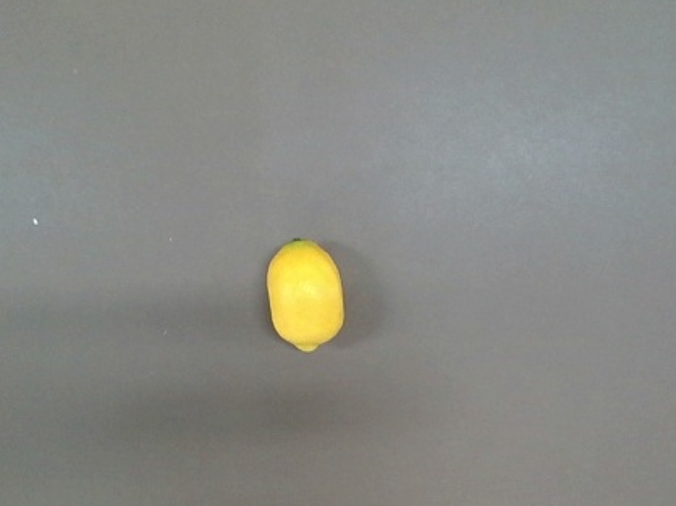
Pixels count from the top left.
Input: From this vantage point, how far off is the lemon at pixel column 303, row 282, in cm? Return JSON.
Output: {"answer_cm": 49.4}
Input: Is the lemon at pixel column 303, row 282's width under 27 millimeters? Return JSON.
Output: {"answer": false}
